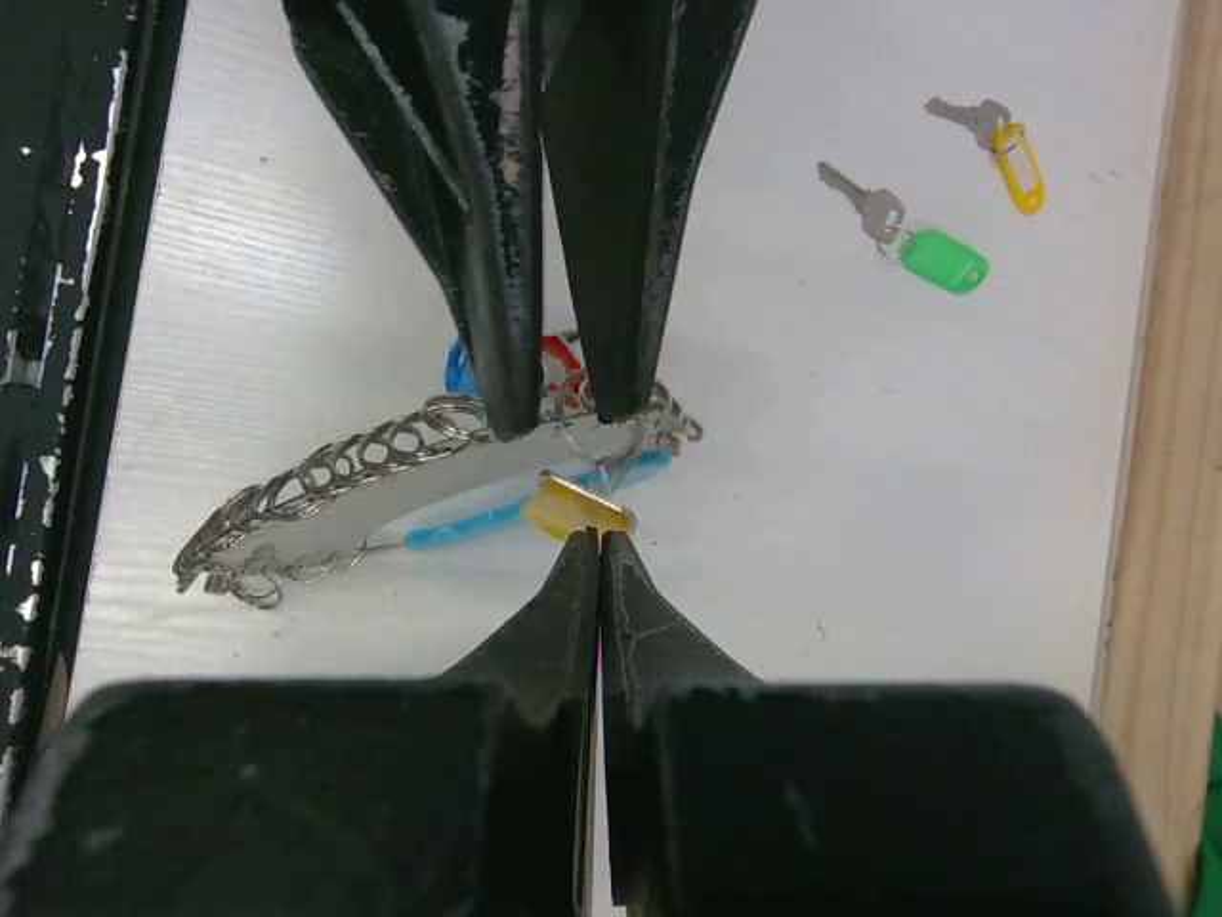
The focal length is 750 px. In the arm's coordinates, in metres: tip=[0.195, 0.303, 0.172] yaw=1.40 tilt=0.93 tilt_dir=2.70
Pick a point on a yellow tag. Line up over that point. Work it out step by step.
Yellow tag: pixel (1020, 170)
Where the gripper would land: (469, 500)
Offset right in the image ~ 0.286 m
Offset up in the image ~ 0.169 m
Image right, in the arm's axes = (cos(yaw), sin(yaw)) = (cos(1.40), sin(1.40)) = (0.170, 0.985)
Image up, in the arm's axes = (-sin(yaw), cos(yaw)) = (-0.985, 0.170)
Move = offset right * image right + offset up * image up = 0.286 * (0.170, 0.985) + 0.169 * (-0.985, 0.170) = (-0.118, 0.310) m
New position = tip + move = (0.195, 0.303) + (-0.118, 0.310) = (0.077, 0.613) m
Length of the move = sqrt((-0.118)**2 + 0.310**2) = 0.332 m
Lined up to begin with (within 0.02 m)? 0.332 >= 0.02, so no
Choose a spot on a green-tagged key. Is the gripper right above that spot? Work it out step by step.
Green-tagged key: pixel (936, 256)
Where the gripper would land: (469, 500)
Offset right in the image ~ 0.224 m
Offset up in the image ~ 0.116 m
Image right, in the arm's axes = (cos(yaw), sin(yaw)) = (cos(1.40), sin(1.40)) = (0.170, 0.985)
Image up, in the arm's axes = (-sin(yaw), cos(yaw)) = (-0.985, 0.170)
Move = offset right * image right + offset up * image up = 0.224 * (0.170, 0.985) + 0.116 * (-0.985, 0.170) = (-0.076, 0.240) m
New position = tip + move = (0.195, 0.303) + (-0.076, 0.240) = (0.119, 0.543) m
Length of the move = sqrt((-0.076)**2 + 0.240**2) = 0.252 m
Lined up (within 0.02 m)? 0.252 >= 0.02, so no
